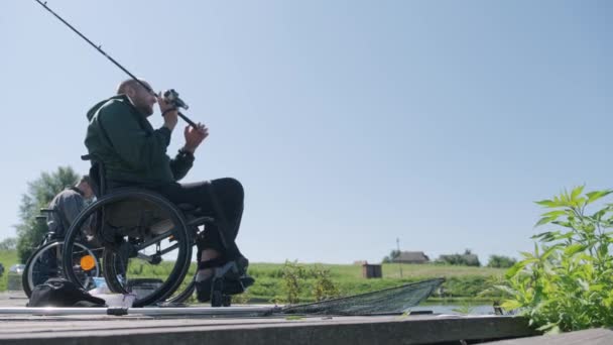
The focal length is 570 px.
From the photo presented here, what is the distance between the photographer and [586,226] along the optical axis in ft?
5.62

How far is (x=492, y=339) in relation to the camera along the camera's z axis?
64.7 inches

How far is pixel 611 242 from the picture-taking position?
1698 mm

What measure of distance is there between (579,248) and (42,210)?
4.23m

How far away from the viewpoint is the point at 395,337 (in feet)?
4.50

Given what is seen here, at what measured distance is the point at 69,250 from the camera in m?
2.96

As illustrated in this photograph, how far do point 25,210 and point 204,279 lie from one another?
62288 millimetres

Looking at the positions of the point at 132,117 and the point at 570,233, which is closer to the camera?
the point at 570,233

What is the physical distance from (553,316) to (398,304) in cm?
66

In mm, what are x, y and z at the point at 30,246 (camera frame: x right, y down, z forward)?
(-26551, 7135, 54500)

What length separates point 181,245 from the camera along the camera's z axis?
2.81 metres

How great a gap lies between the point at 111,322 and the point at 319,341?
0.46 m

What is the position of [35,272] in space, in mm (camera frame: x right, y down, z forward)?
(-2193, 813, 4586)

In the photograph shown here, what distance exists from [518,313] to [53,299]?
68.4 inches

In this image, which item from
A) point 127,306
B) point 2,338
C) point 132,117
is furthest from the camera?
point 132,117

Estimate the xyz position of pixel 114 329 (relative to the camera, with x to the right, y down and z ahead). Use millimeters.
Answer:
(-336, 274, 991)

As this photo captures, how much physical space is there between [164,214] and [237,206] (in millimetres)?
381

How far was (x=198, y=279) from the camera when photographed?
2914 millimetres

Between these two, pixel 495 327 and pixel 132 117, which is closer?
pixel 495 327

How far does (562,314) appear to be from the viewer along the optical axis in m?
1.62

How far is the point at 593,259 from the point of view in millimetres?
1687

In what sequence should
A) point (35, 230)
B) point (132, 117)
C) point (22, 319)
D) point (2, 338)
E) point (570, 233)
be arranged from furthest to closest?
point (35, 230) → point (132, 117) → point (570, 233) → point (22, 319) → point (2, 338)

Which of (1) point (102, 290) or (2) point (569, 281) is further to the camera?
(1) point (102, 290)
